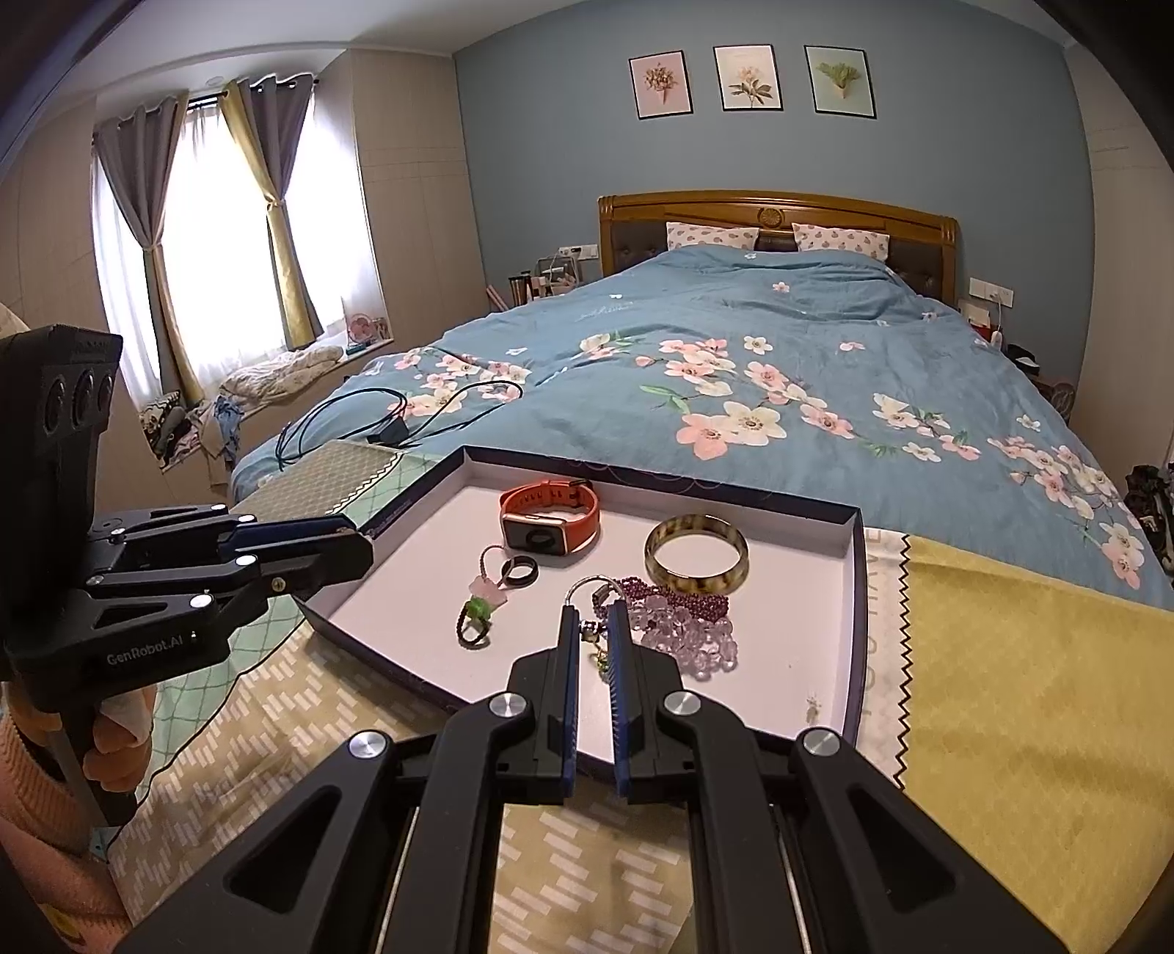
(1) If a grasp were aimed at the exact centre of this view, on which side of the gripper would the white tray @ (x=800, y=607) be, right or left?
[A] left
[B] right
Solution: B
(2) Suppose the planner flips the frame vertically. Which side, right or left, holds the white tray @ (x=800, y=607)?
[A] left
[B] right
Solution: B
